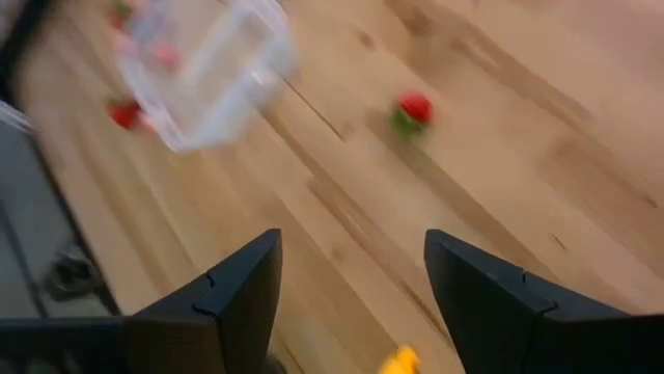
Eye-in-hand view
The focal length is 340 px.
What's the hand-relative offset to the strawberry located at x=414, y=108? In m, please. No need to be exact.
0.06 to the right; 0.02 up; 0.19 forward

